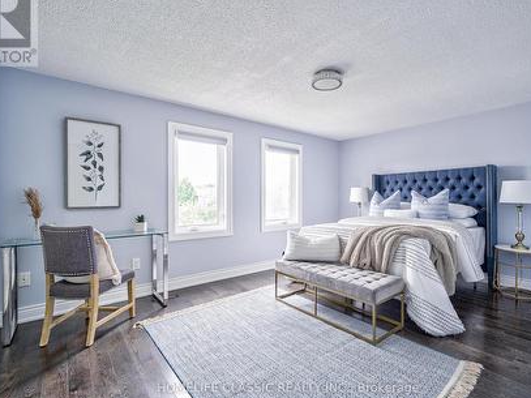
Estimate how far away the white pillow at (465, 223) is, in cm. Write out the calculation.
Opposite edges: (449, 220), (474, 219)
Physical span ≈ 33.2 cm
Apparent span = √((474 − 449)² + (220 − 219)²) = 25 px
Focal length ≈ 280 px
Distance = focal length × physical span / apparent span = 280 × 33.2 / 25 = 371.8 cm
